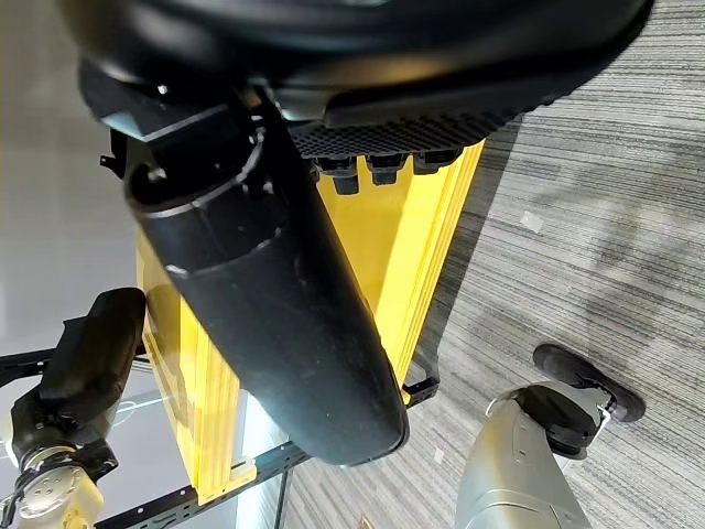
1. Estimate depth: the spot at pixel (619, 214). Round it.
22 in
2. Estimate depth: the spot at pixel (594, 506). Round it.
24 in
3. Estimate depth: the spot at pixel (647, 330). Round it.
21 in
